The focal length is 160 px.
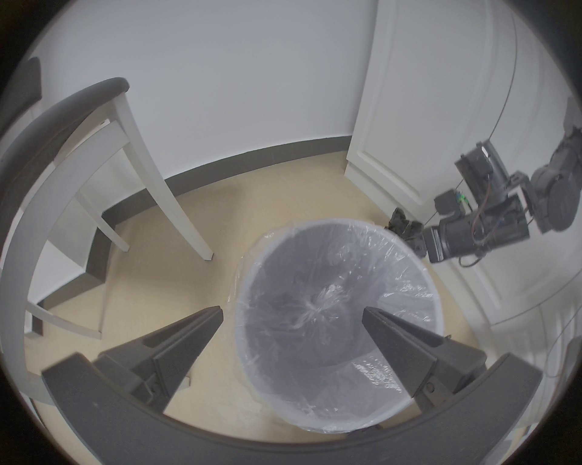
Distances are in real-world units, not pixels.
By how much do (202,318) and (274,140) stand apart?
705mm

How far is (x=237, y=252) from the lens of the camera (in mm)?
437

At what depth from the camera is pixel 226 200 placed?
560 millimetres

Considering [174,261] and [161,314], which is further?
[174,261]

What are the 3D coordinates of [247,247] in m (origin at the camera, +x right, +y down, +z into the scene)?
(-0.127, 0.043, 0.448)

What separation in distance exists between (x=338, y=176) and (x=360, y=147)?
7.03 inches

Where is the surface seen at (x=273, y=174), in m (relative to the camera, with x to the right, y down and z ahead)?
(-0.077, -0.254, 0.661)

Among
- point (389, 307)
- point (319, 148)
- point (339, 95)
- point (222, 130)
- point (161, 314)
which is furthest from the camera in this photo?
point (319, 148)

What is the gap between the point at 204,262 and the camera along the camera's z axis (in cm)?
41.1

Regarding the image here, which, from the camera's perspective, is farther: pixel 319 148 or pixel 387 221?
pixel 319 148

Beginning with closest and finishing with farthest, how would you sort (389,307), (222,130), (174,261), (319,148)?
(389,307) < (174,261) < (222,130) < (319,148)

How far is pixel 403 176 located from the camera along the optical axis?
1.329 ft

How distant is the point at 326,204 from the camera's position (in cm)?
56.1

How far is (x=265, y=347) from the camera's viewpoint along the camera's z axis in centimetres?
14.8

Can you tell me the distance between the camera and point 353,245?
0.705 ft

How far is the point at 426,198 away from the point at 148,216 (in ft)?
3.254

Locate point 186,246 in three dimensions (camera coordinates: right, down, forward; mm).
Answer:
(-330, 43, 441)

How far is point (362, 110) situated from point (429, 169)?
0.976 feet

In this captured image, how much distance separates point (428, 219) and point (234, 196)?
665 millimetres

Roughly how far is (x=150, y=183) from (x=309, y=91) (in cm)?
64.6

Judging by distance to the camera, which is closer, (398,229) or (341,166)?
(398,229)

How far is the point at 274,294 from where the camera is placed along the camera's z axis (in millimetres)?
206

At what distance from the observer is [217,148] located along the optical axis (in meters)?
0.531
